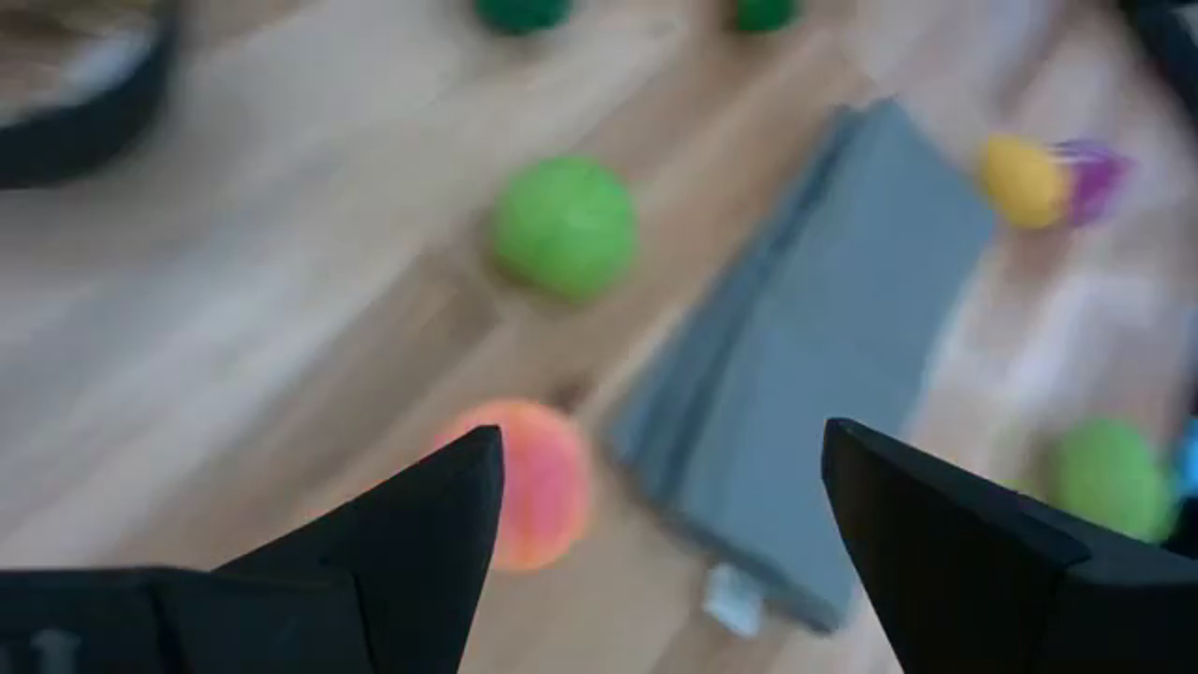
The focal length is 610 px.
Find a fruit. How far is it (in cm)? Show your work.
Location: (525, 476)
Edges: (491, 401), (563, 553)
Size in the image = sqrt((563 - 491)^2 + (553 - 401)^2) = 168 px
True size ≈ 5.1 cm
Depth = focal length * true size / size in the image = 610 * 5.1 / 168 = 18.5 cm
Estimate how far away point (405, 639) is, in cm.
6.9
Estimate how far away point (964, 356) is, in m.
0.335
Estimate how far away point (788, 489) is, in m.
0.239
